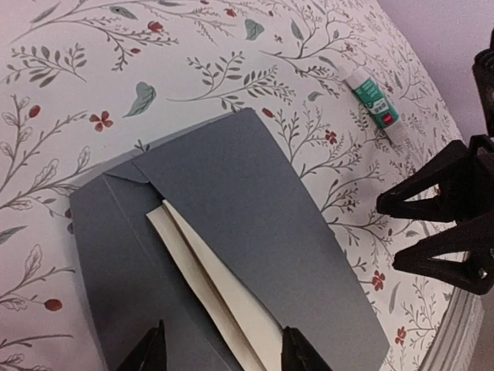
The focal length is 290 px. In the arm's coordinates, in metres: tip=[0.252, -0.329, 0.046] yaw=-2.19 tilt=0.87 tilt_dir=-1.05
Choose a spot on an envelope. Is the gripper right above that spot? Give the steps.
Envelope: at (222, 173)
Spot straight below the gripper: (187, 327)
Gap right in the image ~ 0.017 m
Gap up in the image ~ 0.081 m
Image right, in the arm's axes = (cos(yaw), sin(yaw)) = (cos(-2.19), sin(-2.19)) = (-0.580, -0.814)
Image up, in the arm's axes = (-sin(yaw), cos(yaw)) = (0.814, -0.580)
Move = gap right * image right + gap up * image up = 0.017 * (-0.580, -0.814) + 0.081 * (0.814, -0.580) = (0.056, -0.061) m
New position = tip + move = (0.252, -0.329) + (0.056, -0.061) = (0.308, -0.390) m
Distance to move = sqrt(0.056**2 + (-0.061)**2) = 0.083 m
Lined up (within 0.02 m)? 0.083 >= 0.02, so no
